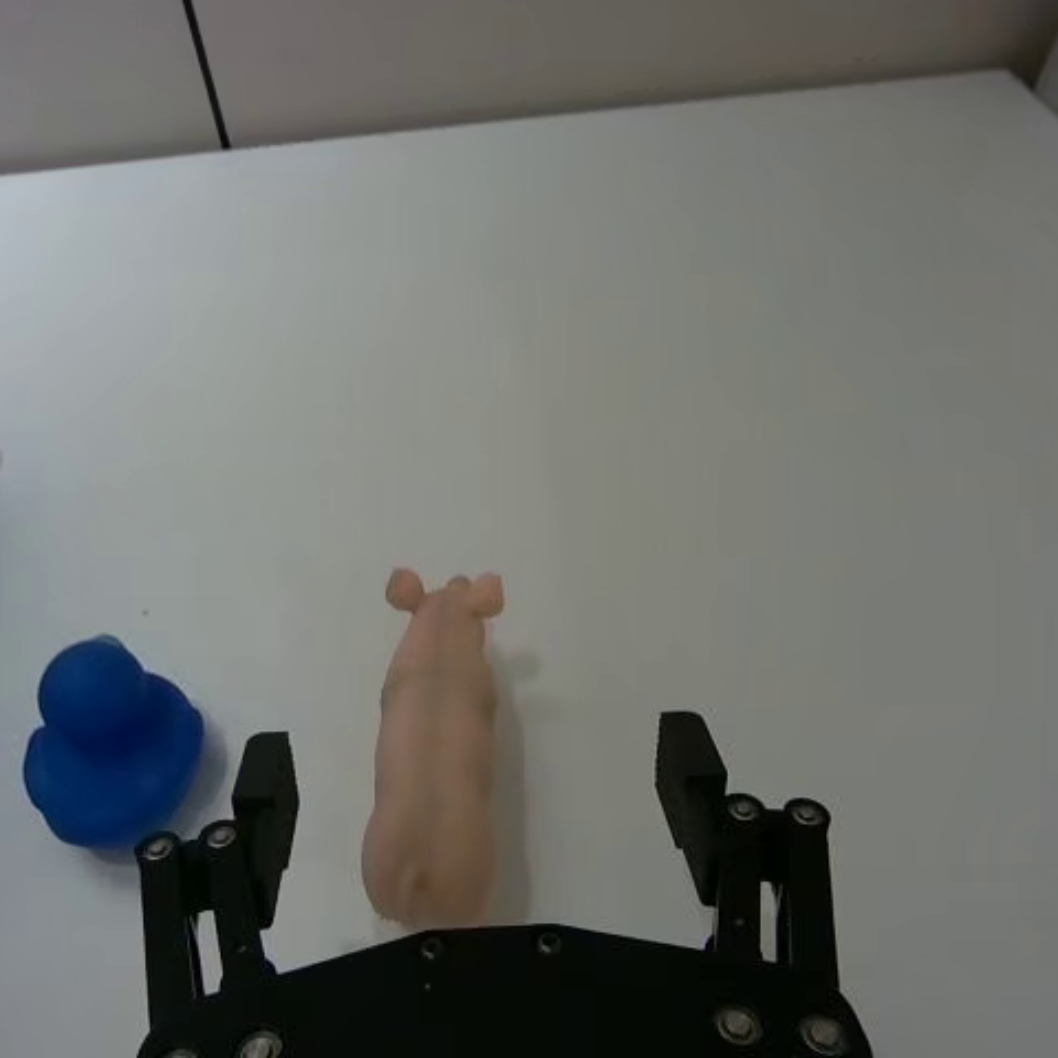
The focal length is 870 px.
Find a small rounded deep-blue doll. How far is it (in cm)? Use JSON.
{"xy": [106, 739], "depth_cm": 22.3}
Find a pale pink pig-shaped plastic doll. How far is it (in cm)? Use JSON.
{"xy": [435, 752], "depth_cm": 20.7}
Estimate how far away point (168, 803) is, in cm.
22.8
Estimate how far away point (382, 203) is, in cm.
42.0
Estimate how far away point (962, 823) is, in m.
0.23
